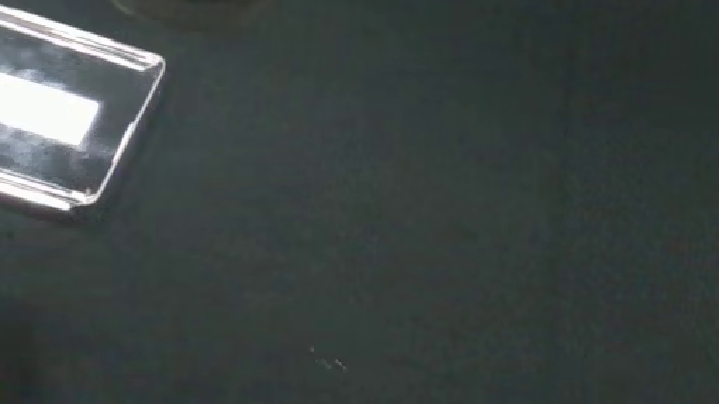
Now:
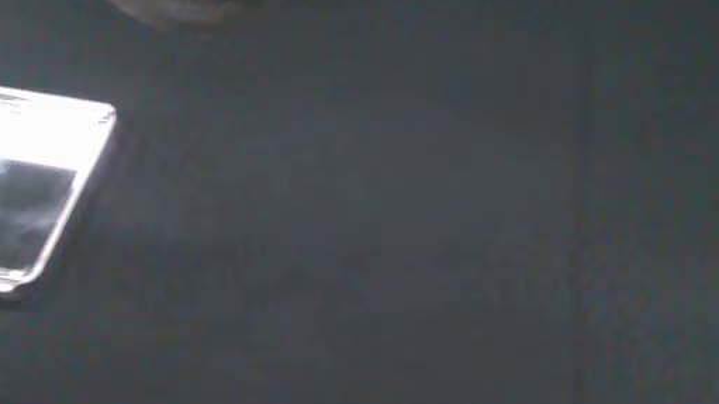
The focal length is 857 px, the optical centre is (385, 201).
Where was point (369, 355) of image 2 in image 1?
[383, 307]
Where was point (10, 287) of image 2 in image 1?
[69, 206]
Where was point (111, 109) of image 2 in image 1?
[161, 59]
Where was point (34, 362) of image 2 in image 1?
[92, 275]
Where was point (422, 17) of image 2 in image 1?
[436, 27]
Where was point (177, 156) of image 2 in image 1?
[221, 114]
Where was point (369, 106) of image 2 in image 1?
[388, 96]
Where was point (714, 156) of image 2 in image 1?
[666, 184]
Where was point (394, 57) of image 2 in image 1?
[411, 57]
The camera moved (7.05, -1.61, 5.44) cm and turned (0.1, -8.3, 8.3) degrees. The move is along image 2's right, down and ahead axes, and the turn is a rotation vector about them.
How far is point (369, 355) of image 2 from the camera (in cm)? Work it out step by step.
In image 1: (383, 307)
Lens distortion: small
With the camera's turn undone = (383, 307) rotated by (-0.1, 8.3, -8.3) degrees = (523, 300)
Parallax in x = 523 - 369 = 154 px
Pixels from centre = 523 - 385 = 138 px
Depth = (focal length × move right - pixels from centre × move ahead) / parallax = (857 × 7.05 - 138 × 5.44) / 154 = (6041.85 - 750.72) / 154 = 5291.13 / 154 = 34.4 cm
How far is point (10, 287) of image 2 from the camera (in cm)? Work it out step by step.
In image 1: (69, 206)
Lens distortion: small
With the camera's turn undone = (69, 206) rotated by (-0.1, 8.3, -8.3) degrees = (207, 242)
Parallax in x = 207 - 10 = 197 px
Pixels from centre = 207 - 385 = -178 px
Depth = (focal length × move right - pixels from centre × move ahead) / parallax = (857 × 7.05 - (-178) × 5.44) / 197 = (6041.85 - (-968.32)) / 197 = 7010.17 / 197 = 35.6 cm
